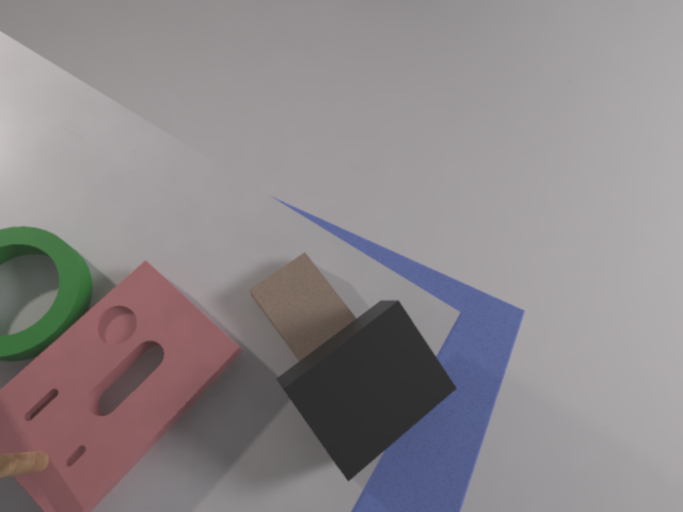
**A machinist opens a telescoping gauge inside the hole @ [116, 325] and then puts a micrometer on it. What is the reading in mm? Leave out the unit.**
31

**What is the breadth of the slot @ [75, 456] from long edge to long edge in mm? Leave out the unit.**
6

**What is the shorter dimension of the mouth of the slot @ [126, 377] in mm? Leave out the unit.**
24

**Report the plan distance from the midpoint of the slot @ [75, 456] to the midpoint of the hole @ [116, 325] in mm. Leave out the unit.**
97

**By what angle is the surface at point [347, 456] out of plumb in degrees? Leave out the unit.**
72

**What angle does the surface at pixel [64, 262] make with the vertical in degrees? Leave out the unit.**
90

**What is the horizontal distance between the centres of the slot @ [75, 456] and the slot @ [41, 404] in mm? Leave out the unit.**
47

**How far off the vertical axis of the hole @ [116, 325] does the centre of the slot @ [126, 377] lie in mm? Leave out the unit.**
43

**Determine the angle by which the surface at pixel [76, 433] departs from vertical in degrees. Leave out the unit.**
90

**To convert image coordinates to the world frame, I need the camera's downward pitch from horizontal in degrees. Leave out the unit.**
69

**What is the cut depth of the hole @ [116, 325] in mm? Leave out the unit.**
4

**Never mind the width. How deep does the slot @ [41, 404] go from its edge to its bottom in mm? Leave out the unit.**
9

